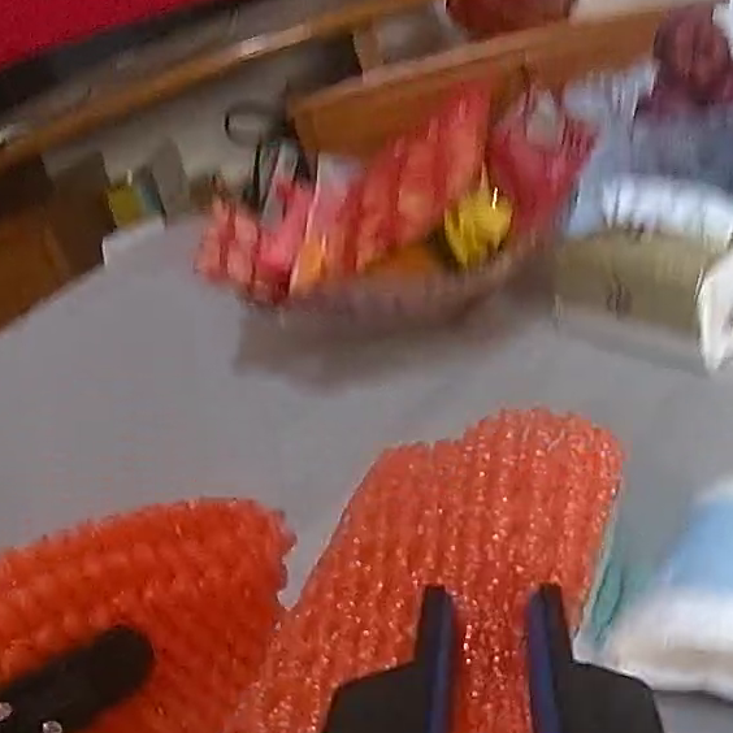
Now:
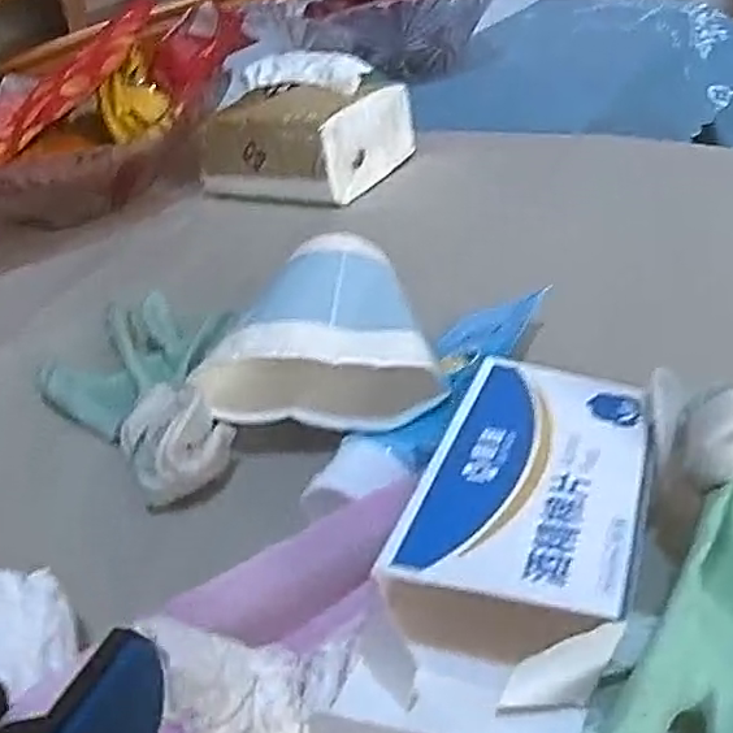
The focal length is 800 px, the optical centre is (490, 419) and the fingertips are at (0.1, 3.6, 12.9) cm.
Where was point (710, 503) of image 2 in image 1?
out of view
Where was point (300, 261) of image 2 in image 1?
[718, 510]
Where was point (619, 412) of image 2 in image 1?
out of view
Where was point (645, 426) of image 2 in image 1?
out of view
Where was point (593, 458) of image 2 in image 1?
out of view
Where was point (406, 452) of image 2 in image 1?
out of view
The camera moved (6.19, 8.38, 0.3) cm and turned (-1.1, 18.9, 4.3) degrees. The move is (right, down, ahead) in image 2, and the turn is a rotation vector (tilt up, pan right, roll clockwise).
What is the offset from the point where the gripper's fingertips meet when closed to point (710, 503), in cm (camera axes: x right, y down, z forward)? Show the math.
Match in image 1: out of view, so can't triangulate
Depth ~ 18.8 cm
Right of the camera = (x - centre x) * depth / focal length = (710 - 490) * 18.8 / 800 = 5.2 cm
Down from the camera = (y - centre y) * depth / focal length = (503 - 419) * 18.8 / 800 = 2.0 cm
Offset = (right, down, depth) - fingertips = (5.2, 2.0, 18.8) - (0.1, 3.6, 12.9) = (5.1, -1.6, 5.9) cm
Would closing now pinch that exact spot? no
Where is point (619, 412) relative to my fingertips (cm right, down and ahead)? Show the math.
Match in image 1: out of view, so can't triangulate
Depth ~ 22.5 cm
Right of the camera = (x - centre x) * depth / focal length = (619 - 490) * 22.5 / 800 = 3.6 cm
Down from the camera = (y - centre y) * depth / focal length = (412 - 419) * 22.5 / 800 = -0.2 cm
Offset = (right, down, depth) - fingertips = (3.6, -0.2, 22.5) - (0.1, 3.6, 12.9) = (3.5, -3.8, 9.6) cm
Would closing now pinch that exact spot? no
